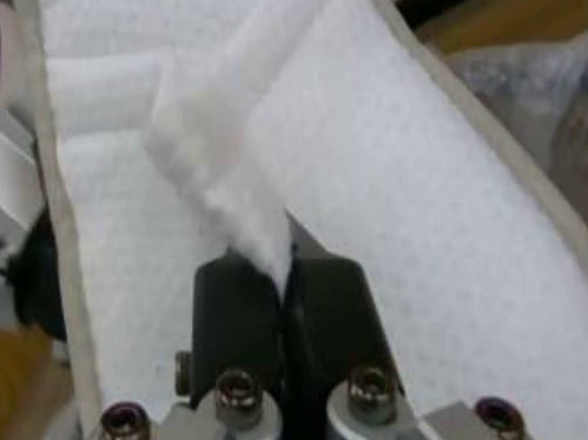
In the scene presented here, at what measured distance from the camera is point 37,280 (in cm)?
19.2

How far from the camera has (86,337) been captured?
132 millimetres

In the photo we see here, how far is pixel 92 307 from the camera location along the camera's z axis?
13.5cm

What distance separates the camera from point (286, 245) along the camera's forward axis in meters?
0.12

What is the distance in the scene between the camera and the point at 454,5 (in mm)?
1124

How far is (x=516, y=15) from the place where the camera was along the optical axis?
30.27 inches
